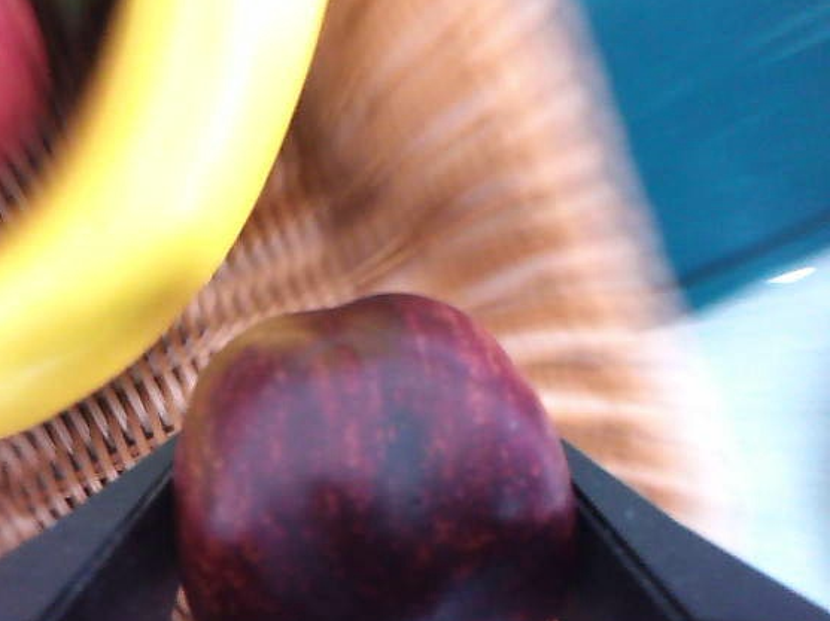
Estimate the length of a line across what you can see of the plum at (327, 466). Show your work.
Physical size ≈ 5.4 cm
Opposite edges: (175, 466), (566, 466)
Size in pixels = 566 - 175 = 391 px
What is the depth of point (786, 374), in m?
0.237
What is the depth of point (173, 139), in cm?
15.3
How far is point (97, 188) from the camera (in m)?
0.158
